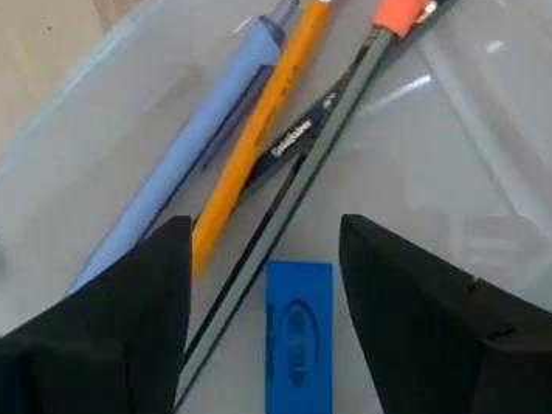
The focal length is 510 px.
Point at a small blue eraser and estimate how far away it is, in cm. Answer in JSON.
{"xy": [296, 335], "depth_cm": 14.4}
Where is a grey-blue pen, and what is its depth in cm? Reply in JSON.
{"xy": [182, 169], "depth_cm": 15.7}
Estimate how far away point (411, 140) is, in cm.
14.7
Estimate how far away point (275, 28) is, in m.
0.153
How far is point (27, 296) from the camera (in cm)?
17.7
